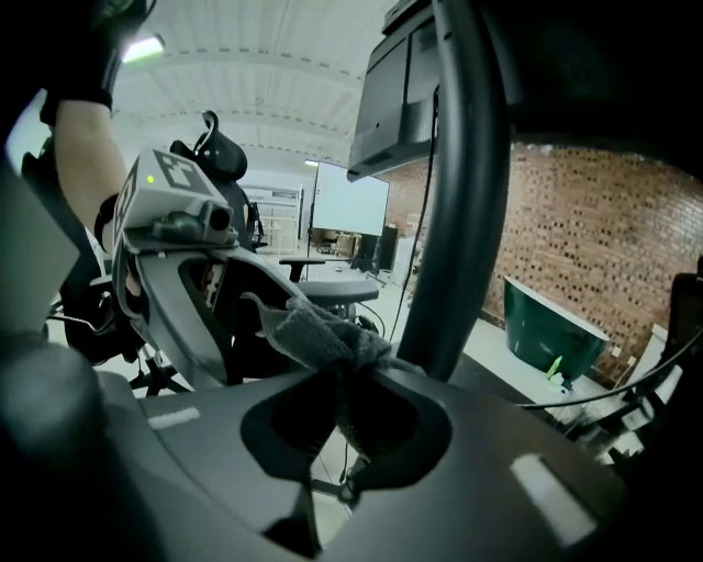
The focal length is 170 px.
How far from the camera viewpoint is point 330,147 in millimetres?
3322

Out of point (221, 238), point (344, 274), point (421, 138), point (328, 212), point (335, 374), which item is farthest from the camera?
point (344, 274)

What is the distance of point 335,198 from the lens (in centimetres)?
213.0

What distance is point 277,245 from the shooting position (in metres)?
4.408

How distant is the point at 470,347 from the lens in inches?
57.81

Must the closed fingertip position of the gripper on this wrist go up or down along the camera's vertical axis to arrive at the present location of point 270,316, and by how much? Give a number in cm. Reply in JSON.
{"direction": "up", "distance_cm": 3.0}

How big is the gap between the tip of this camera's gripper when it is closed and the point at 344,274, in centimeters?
320.1

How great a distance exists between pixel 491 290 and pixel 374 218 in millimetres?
2029

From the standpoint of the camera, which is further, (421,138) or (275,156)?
(275,156)

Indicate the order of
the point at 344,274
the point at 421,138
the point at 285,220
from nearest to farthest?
the point at 421,138, the point at 344,274, the point at 285,220

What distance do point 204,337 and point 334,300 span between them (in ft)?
0.875

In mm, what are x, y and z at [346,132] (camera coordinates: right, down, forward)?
(-114, -2989, 2690)

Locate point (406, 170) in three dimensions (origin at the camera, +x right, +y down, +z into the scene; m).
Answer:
(1.190, -2.393, 3.136)

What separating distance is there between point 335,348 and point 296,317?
0.100ft

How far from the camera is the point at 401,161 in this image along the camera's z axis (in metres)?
0.342

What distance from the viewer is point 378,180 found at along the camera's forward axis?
235.1 centimetres

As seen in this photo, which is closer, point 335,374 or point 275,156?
point 335,374

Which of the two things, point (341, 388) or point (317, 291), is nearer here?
point (341, 388)

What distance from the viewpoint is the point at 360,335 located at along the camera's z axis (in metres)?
0.104

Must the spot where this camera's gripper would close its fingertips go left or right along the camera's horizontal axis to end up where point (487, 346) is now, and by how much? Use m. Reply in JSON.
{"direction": "right", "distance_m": 1.499}

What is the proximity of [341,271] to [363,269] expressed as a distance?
0.531 metres

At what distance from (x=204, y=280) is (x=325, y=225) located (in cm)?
223.1

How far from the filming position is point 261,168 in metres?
3.643

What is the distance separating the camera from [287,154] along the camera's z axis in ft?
12.098

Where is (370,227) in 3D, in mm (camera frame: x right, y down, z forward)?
(294, -840, 2562)

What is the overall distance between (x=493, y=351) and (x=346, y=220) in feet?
8.109

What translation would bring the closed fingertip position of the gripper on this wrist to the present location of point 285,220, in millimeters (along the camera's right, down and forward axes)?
(-1843, -1722, 4143)
